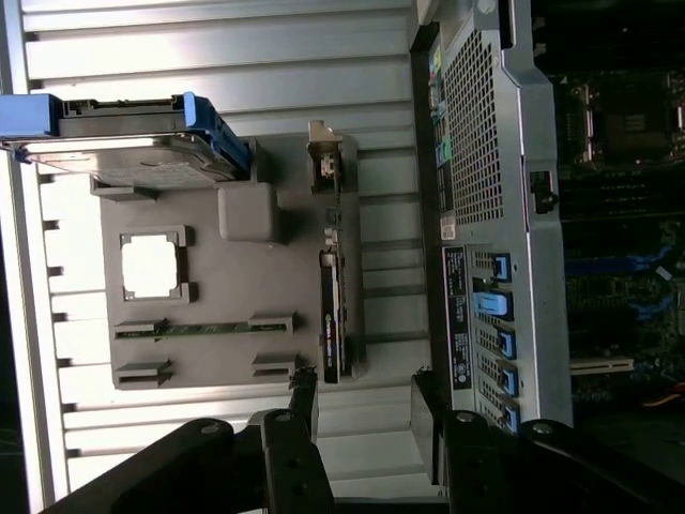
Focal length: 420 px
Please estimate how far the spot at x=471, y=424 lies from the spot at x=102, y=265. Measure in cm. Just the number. 35.5
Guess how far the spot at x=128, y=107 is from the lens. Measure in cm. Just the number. 20.4
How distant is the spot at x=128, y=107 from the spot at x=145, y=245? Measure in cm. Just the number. 15.9
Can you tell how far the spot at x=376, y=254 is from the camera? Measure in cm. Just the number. 36.4
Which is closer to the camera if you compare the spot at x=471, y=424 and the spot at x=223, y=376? spot at x=471, y=424
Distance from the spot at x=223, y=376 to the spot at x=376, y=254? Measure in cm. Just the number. 16.7
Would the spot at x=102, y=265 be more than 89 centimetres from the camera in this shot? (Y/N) N
